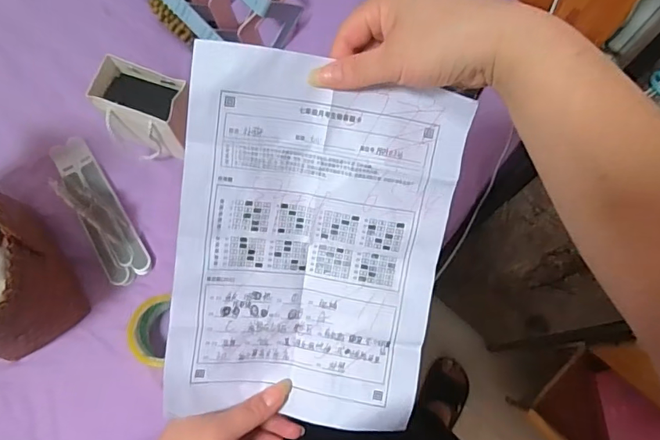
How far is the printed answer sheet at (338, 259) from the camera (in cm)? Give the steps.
Edges: (326, 59), (294, 419)
Actual size: about 26.3 cm
Size in pixels = sqrt((326 - 294)^2 + (419 - 59)^2) = 361 px
Focal length: about 460 px
Depth = focal length * actual size / size in pixels = 460 * 26.3 / 361 = 33.5 cm
